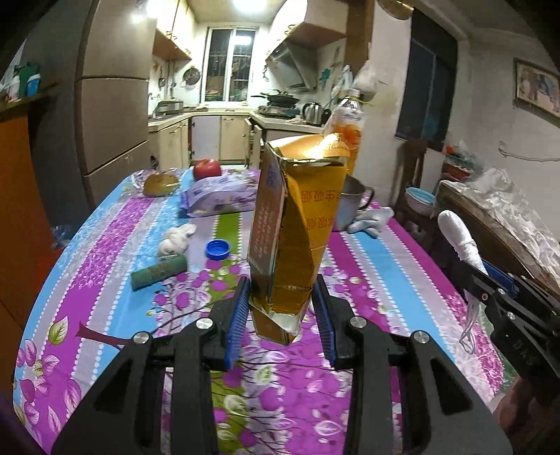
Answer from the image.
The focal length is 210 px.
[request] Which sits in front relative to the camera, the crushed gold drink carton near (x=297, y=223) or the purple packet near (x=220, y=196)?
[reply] the crushed gold drink carton
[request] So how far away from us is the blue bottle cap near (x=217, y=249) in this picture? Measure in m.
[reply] 0.33 m
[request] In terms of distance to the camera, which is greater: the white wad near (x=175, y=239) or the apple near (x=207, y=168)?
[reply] the apple
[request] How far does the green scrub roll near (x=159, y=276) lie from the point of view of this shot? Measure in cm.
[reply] 26 cm
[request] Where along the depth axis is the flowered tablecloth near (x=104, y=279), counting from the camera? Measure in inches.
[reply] 9 in
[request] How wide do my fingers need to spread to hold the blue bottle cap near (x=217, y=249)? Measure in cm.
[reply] 4 cm
